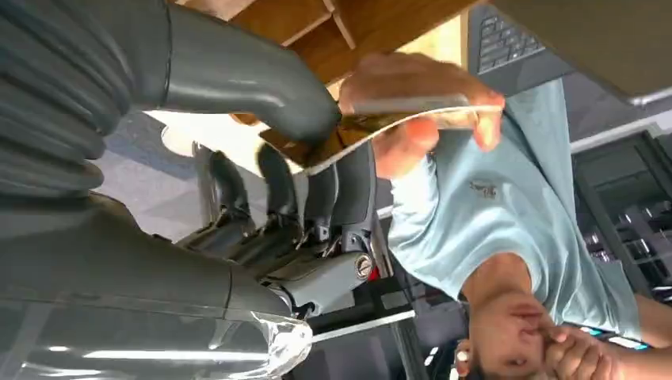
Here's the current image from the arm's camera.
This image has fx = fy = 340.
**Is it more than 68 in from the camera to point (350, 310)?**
nope

